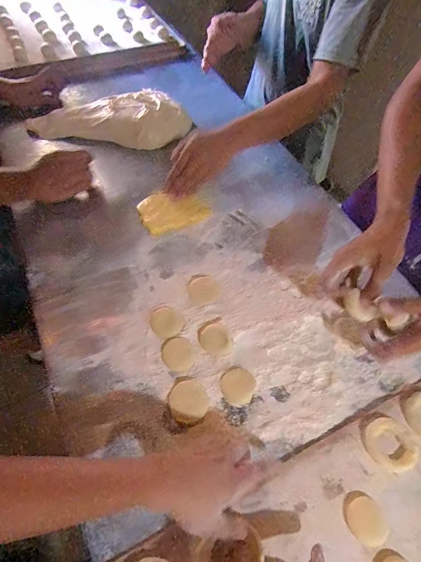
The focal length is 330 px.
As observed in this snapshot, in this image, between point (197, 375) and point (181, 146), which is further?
point (181, 146)

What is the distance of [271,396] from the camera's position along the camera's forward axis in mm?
511

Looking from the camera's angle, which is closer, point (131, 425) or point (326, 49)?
point (131, 425)

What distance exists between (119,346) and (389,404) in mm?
425

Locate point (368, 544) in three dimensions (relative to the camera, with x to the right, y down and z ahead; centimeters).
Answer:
(19.2, 32.1, 40.8)

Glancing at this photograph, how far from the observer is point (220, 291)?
0.600 m

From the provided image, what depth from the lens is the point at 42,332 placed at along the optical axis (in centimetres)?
52.7

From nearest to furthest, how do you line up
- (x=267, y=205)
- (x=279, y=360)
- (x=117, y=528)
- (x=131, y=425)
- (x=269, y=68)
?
(x=117, y=528) < (x=131, y=425) < (x=279, y=360) < (x=267, y=205) < (x=269, y=68)

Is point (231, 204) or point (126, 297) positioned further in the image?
point (231, 204)

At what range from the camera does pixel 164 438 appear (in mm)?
462

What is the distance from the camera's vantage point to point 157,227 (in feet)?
2.194

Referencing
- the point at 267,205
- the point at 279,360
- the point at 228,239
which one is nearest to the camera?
the point at 279,360

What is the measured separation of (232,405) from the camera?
1.628 feet

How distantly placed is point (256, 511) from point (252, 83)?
3.570 feet

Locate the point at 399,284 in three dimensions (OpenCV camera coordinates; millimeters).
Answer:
(362, 7, 641)

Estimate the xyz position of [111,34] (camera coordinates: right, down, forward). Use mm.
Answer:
(-313, -775, 1053)

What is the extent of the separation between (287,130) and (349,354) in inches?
20.86

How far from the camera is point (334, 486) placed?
0.440 m

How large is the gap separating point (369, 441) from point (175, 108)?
794mm

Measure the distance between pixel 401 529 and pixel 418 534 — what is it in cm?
2.1

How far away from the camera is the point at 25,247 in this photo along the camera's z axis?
60.8 centimetres

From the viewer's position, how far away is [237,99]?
1165 mm

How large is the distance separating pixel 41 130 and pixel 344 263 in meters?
0.755
